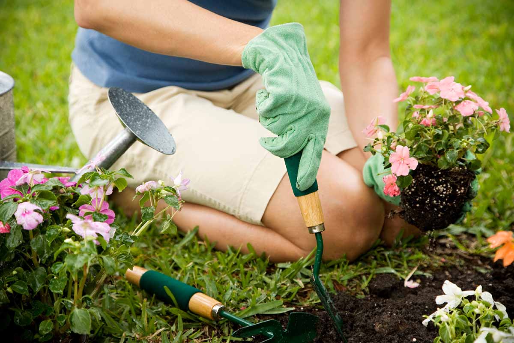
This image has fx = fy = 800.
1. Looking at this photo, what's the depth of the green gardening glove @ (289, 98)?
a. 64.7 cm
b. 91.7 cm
b
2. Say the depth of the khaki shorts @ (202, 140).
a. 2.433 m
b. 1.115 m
b
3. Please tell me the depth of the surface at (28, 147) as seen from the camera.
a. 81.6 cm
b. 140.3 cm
b
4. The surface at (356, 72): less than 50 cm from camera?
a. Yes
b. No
b
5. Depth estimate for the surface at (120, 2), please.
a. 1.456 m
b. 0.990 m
b
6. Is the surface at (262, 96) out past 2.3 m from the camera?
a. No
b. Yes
a
